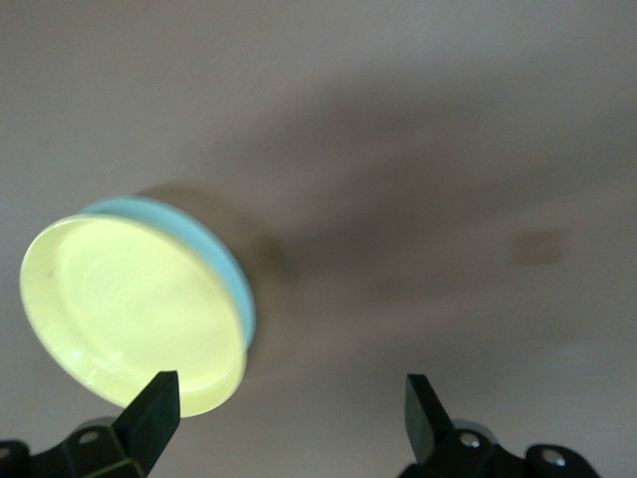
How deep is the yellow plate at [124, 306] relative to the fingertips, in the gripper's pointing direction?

15.5cm

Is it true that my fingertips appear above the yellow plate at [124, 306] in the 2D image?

no

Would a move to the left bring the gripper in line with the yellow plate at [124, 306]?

yes

